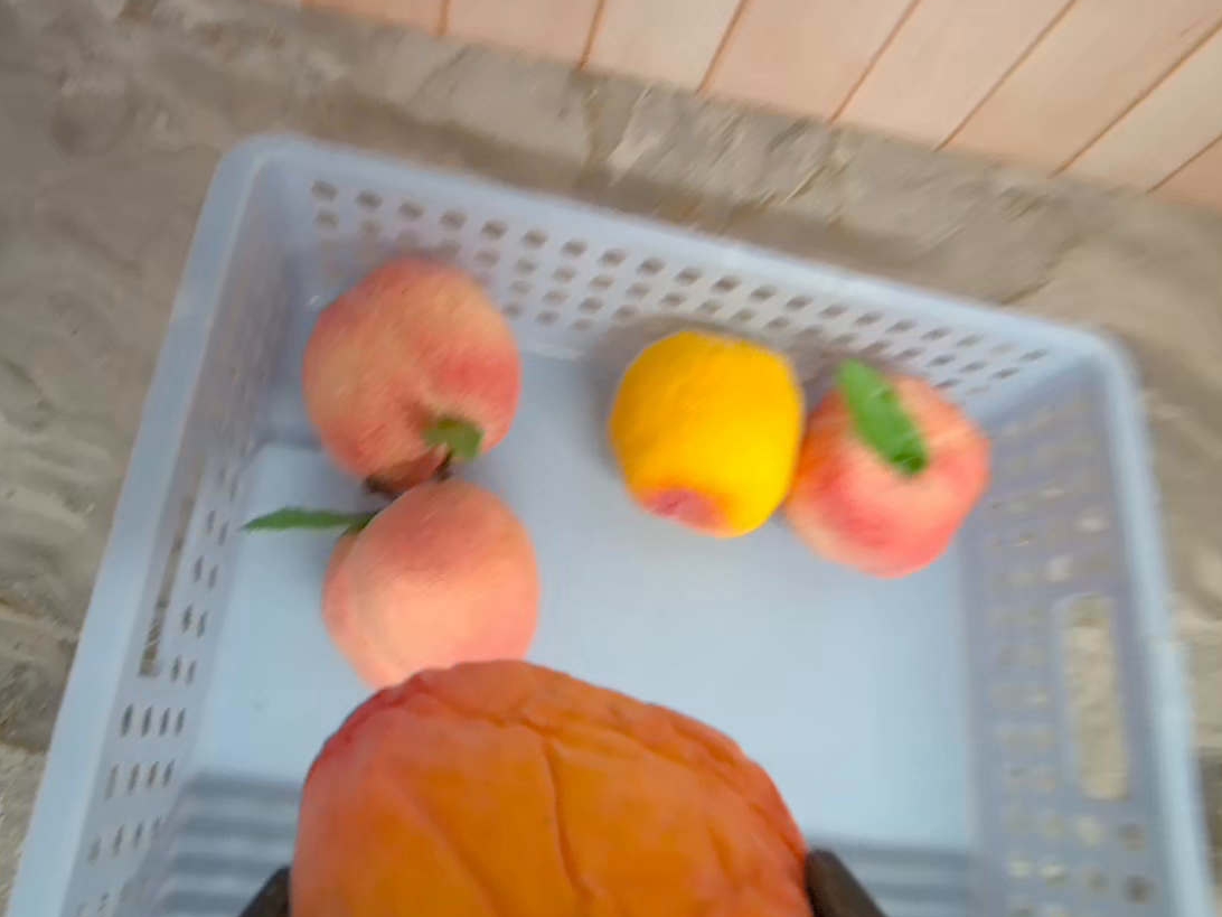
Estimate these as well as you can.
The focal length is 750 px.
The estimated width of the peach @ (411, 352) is 7.2 cm.
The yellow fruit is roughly 7.0 cm across.
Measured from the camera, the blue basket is 32.2 cm away.
